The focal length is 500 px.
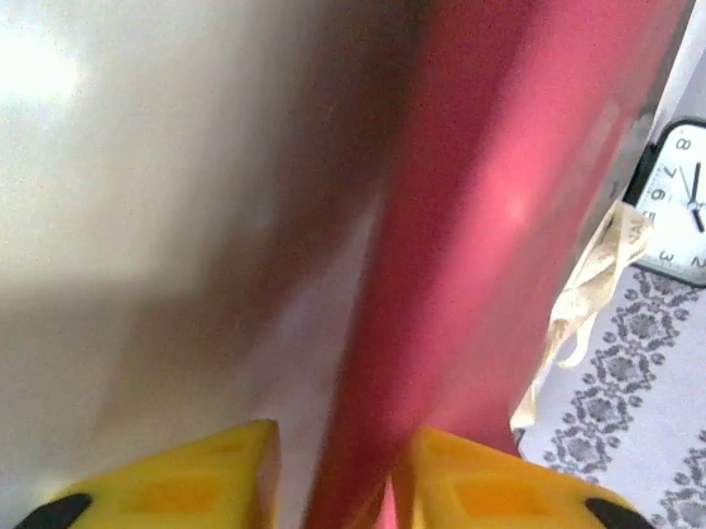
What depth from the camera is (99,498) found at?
62 mm

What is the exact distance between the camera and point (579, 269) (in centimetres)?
43.5

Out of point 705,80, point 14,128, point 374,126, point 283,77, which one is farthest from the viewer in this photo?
point 705,80

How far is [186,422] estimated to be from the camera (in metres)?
0.087

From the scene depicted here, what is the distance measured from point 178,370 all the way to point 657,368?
665mm

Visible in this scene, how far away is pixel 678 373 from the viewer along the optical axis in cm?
59.5

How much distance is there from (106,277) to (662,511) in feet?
2.415

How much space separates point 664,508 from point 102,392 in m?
0.726

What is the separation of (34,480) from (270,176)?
0.178ft

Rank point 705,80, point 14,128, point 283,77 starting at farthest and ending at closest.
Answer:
point 705,80, point 283,77, point 14,128

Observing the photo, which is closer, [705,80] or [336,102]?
[336,102]

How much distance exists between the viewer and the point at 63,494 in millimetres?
63

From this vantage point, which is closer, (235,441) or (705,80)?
(235,441)

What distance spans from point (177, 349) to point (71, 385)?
1.7 cm

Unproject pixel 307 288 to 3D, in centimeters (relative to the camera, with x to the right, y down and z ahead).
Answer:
(-0.9, 0.5, 10.2)

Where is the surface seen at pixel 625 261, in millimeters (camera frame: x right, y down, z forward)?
(247, -2, 458)

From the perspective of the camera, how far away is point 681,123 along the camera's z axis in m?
0.459

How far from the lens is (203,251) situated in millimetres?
72

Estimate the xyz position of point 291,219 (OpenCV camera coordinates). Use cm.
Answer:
(-1.1, -0.8, 8.8)

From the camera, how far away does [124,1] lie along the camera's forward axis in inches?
1.94

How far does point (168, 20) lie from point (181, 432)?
0.220 feet

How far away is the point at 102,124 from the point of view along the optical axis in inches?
2.04

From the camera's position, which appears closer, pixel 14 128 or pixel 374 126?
pixel 14 128
